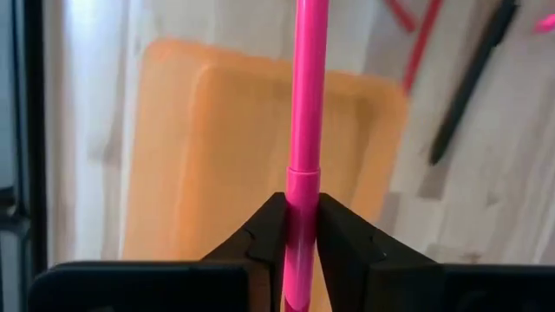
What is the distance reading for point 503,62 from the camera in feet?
0.70

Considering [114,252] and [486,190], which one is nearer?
[486,190]

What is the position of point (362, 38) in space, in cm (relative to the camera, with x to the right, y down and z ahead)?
(6.9, -9.9, 23.0)

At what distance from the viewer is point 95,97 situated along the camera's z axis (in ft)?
0.93

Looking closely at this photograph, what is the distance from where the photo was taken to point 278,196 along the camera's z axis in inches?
3.93

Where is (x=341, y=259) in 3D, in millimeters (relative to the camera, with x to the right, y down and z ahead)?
(16, 27, 74)

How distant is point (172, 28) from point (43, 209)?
0.25 meters

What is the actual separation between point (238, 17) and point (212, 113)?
0.09 m

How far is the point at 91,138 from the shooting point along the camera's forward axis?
293 mm

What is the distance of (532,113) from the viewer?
216 mm

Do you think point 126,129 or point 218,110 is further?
point 126,129

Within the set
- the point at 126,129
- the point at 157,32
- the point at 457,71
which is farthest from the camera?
the point at 126,129

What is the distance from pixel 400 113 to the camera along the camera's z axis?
0.23m

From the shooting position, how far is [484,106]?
222mm

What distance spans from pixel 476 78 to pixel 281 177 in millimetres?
178

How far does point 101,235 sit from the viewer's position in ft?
1.02

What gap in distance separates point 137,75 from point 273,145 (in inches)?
5.90
